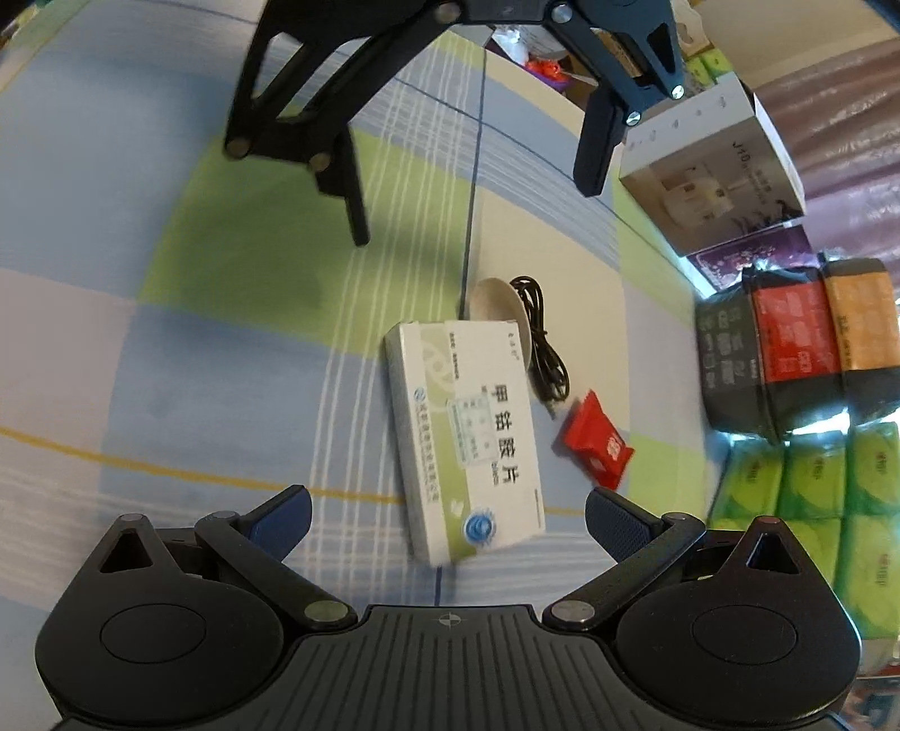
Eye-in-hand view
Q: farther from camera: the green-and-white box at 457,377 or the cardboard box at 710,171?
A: Looking at the green-and-white box at 457,377 and the cardboard box at 710,171, the one further back is the cardboard box.
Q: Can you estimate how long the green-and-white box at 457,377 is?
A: From one end to the other, the green-and-white box at 457,377 is roughly 10 centimeters.
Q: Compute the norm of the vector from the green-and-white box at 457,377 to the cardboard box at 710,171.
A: The Euclidean distance from the green-and-white box at 457,377 to the cardboard box at 710,171 measures 36 centimeters.
